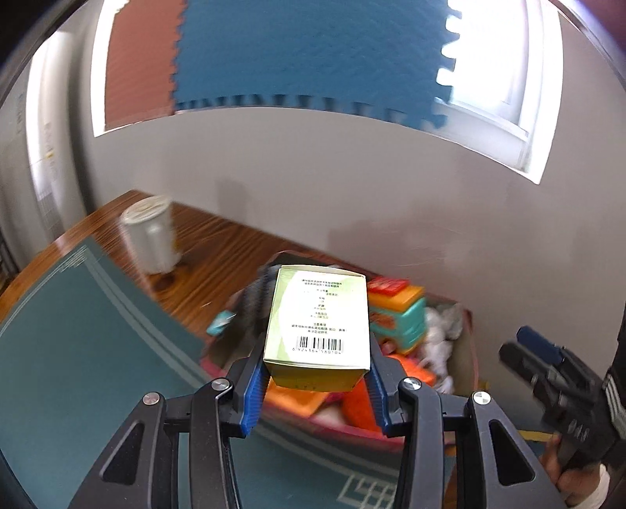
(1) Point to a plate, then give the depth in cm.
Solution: Not visible.
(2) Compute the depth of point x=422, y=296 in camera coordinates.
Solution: ~22.5 centimeters.
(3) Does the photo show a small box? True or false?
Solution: True.
